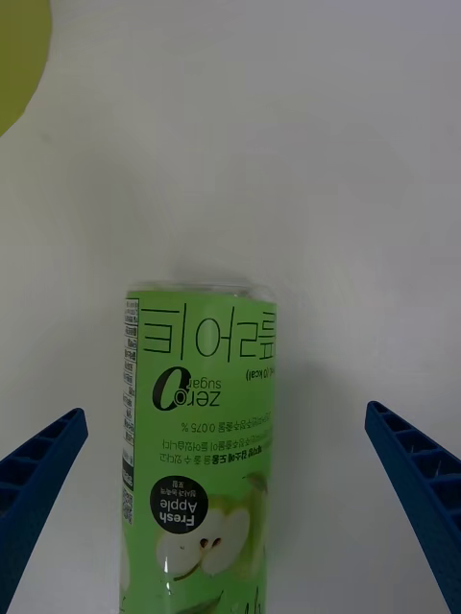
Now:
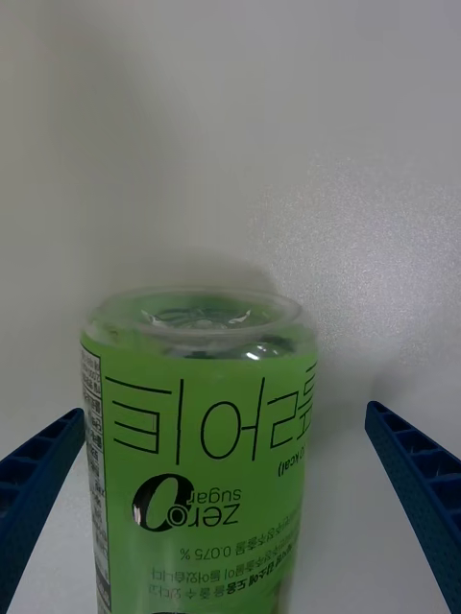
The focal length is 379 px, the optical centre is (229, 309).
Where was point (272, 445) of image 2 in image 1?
[241, 354]
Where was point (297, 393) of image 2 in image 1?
[257, 324]
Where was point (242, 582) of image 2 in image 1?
[223, 457]
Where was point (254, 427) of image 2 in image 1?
[229, 338]
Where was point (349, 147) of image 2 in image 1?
[300, 195]
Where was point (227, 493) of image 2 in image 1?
[212, 382]
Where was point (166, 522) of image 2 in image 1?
[173, 402]
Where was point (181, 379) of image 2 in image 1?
[185, 303]
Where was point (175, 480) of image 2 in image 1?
[179, 371]
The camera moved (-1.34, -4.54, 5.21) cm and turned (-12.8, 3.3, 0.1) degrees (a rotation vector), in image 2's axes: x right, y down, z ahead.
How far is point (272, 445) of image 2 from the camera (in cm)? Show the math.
Same point in image 1: (241, 354)
Lens distortion: small
Corrected for the turn = (241, 354) rotated by (12.8, -3.3, -0.1) degrees = (219, 269)
Shift in y = 269 - 445 = -176 px
Pixels from centre = 269 - 309 = -40 px
Depth = (focal length * move down - pixels from centre * move ahead) / shift = (379 * (-4.54) - (-40) * 5.21) / (-176) = (-1720.66 - (-208.4)) / (-176) = -1512.26 / (-176) = 8.6 cm
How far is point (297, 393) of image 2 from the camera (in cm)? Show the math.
Same point in image 1: (257, 324)
Lens distortion: small
Corrected for the turn = (257, 324) rotated by (12.8, -3.3, -0.1) degrees = (235, 239)
Shift in y = 239 - 393 = -154 px
Pixels from centre = 239 - 309 = -70 px
Depth = (focal length * move down - pixels from centre * move ahead) / shift = (379 * (-4.54) - (-70) * 5.21) / (-154) = (-1720.66 - (-364.7)) / (-154) = -1355.96 / (-154) = 8.8 cm
